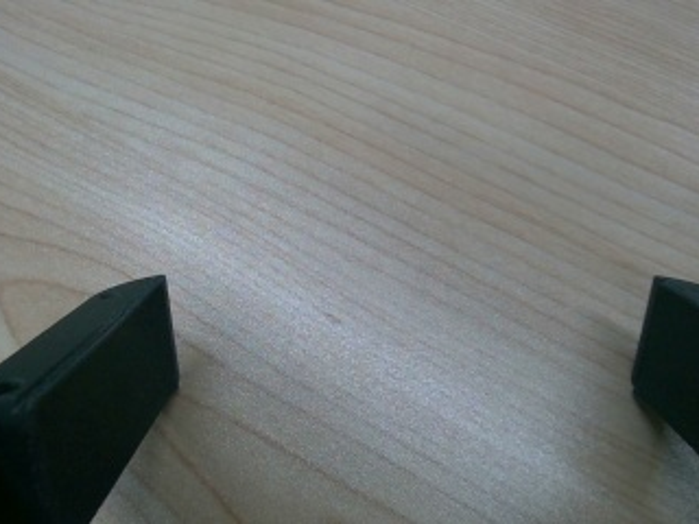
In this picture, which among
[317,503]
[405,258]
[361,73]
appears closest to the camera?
[317,503]

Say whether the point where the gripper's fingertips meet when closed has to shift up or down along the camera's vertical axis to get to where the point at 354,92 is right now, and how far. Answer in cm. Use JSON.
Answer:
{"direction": "up", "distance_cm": 5.3}

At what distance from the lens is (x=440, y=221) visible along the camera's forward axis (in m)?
0.112

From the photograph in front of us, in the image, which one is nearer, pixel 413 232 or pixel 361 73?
pixel 413 232

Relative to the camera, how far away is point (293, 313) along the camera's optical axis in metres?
0.103

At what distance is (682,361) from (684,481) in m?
0.030

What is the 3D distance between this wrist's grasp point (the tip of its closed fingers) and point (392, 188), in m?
0.025

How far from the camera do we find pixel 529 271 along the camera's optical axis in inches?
4.17

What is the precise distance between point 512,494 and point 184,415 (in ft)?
0.210

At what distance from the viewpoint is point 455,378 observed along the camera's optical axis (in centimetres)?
9.6

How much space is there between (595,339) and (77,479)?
0.310ft

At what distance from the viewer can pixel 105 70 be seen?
5.42 inches

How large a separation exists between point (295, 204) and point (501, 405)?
64mm

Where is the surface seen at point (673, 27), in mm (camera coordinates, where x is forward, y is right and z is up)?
(141, 99, 72)

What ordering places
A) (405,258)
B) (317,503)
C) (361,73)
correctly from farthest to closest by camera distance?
(361,73)
(405,258)
(317,503)

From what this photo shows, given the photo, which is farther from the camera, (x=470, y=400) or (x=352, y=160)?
(x=352, y=160)

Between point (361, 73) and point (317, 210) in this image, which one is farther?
point (361, 73)

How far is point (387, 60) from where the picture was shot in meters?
0.137

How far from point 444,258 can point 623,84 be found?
78 mm

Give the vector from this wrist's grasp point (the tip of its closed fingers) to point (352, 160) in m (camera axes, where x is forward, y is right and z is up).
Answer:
(0.009, -0.011, 0.032)

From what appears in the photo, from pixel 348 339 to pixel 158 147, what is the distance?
7.2cm

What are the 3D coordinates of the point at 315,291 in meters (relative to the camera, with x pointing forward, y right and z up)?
(0.105, -0.007, -0.006)

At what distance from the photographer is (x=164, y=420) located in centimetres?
9.4

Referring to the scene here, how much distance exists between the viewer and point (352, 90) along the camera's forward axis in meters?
0.132

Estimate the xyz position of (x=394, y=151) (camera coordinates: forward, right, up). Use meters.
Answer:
(0.122, 0.012, 0.028)

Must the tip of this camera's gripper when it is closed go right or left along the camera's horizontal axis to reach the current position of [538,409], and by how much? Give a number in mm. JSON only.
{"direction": "right", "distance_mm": 26}

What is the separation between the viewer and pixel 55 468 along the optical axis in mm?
56
